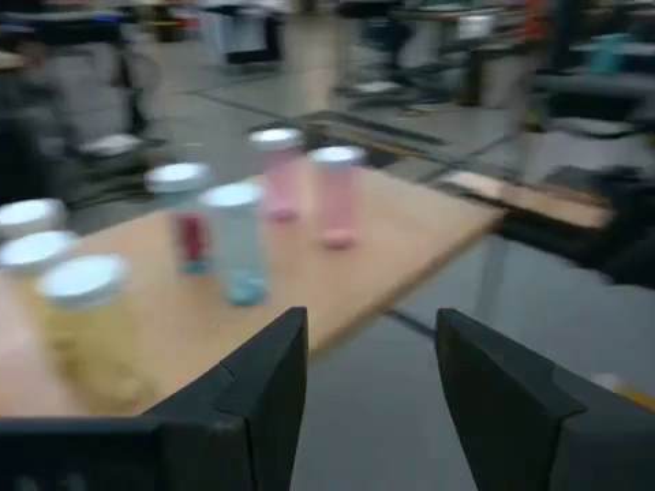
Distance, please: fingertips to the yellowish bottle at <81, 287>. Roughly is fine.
approximately 0.11 metres
